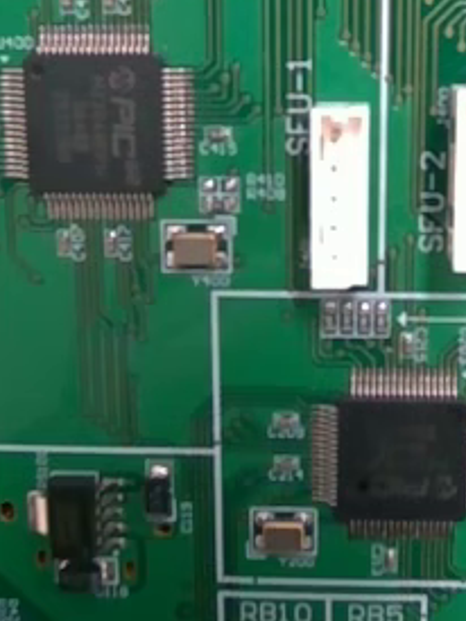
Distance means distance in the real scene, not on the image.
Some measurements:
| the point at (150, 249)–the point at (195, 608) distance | 3.0 centimetres |
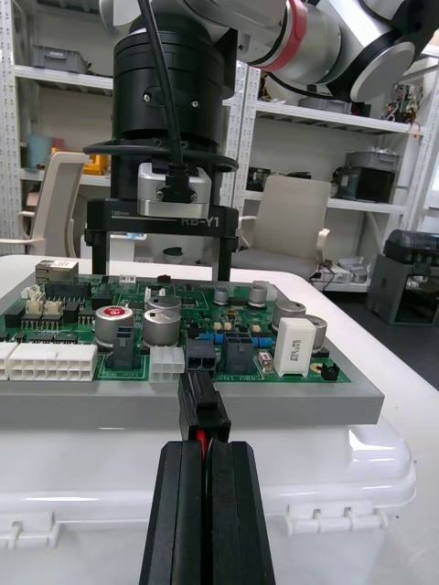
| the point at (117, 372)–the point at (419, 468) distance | 31.5 centimetres |
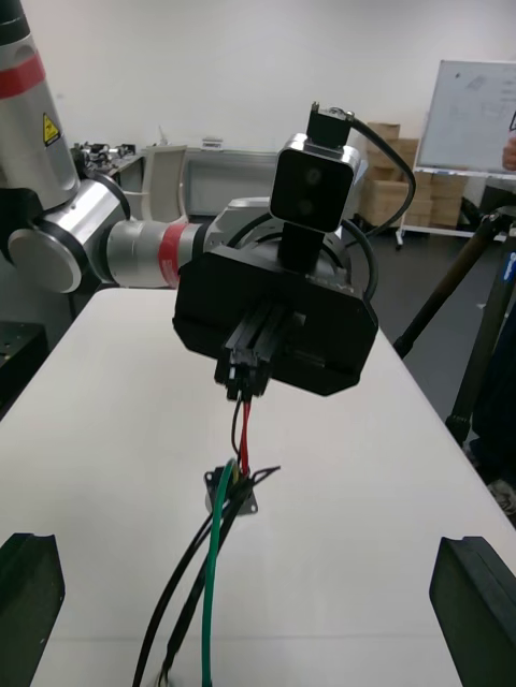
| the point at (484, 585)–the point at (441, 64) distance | 473.8 centimetres |
